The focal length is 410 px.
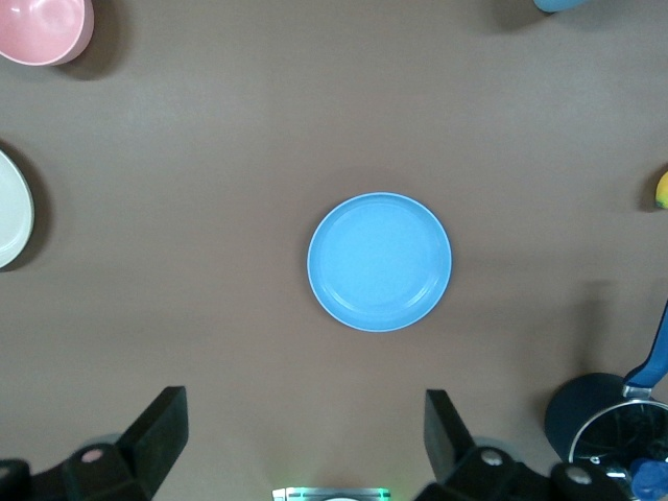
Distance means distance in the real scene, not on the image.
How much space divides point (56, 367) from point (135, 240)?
25.1 cm

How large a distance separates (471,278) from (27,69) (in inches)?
26.39

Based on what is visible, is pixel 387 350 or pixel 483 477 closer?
pixel 483 477

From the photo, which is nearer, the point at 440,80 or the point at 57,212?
the point at 440,80

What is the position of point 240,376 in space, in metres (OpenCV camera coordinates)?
(-0.149, 0.193, 0.626)

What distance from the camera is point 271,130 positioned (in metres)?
0.546

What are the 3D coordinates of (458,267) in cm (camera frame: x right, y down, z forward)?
(17.7, 2.3, 58.6)

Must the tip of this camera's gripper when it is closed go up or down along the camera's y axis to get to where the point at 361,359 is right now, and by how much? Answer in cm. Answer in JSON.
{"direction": "down", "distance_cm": 10.5}

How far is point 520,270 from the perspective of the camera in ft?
1.922

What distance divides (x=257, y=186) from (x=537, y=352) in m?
0.486

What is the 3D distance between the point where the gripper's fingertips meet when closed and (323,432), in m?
0.536

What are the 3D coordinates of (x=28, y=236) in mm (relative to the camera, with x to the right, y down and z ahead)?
(-433, -22, 562)

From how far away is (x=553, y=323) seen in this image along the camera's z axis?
1.978ft

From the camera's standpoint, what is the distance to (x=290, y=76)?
20.89 inches

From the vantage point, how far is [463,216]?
569 millimetres

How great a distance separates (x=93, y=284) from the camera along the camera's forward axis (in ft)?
1.954

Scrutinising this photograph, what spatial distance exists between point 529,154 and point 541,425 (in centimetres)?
42.6

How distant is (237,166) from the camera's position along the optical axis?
0.557 meters

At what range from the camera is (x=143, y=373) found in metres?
0.627

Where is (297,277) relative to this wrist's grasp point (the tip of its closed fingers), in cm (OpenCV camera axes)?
(-4.6, -2.3, 42.7)

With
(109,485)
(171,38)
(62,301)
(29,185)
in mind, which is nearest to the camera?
(109,485)

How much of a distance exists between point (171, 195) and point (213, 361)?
0.846ft

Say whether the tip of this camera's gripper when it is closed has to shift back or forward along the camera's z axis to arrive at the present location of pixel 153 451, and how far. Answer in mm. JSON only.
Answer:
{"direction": "back", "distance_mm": 43}

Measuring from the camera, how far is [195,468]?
66.4 centimetres

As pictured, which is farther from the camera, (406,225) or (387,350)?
(387,350)

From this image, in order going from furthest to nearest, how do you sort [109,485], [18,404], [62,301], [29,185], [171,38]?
[18,404] → [62,301] → [29,185] → [171,38] → [109,485]

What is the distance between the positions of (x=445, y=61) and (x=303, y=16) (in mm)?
192
